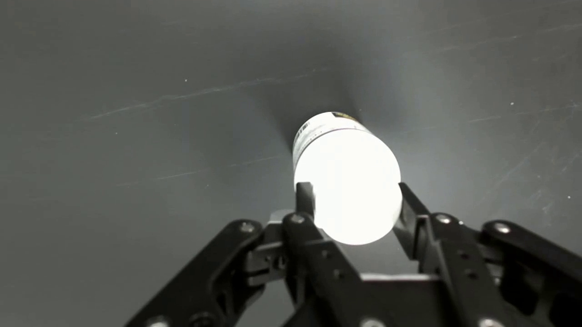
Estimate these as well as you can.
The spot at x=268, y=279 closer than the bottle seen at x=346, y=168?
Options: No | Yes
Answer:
Yes
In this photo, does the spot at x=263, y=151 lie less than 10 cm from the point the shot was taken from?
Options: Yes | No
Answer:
No
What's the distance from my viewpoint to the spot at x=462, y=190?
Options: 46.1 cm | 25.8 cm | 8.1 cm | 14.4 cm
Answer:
25.8 cm
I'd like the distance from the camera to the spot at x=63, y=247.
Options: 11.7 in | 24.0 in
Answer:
11.7 in
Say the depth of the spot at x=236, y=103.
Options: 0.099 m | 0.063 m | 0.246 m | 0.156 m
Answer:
0.246 m
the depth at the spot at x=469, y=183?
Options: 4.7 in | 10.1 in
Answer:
10.1 in
